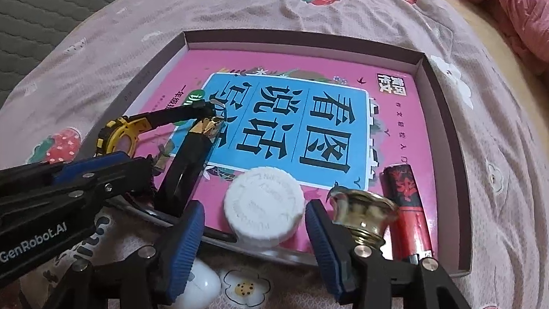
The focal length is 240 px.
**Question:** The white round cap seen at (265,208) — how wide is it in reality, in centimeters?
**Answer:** 4.8

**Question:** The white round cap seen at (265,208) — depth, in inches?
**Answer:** 5.4

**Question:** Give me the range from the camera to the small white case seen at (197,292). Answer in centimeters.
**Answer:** 12.7

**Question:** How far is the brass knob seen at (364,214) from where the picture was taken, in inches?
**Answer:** 4.2

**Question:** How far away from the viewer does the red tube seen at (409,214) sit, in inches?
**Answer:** 5.0

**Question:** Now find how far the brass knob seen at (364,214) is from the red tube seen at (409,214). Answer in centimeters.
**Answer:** 5.0

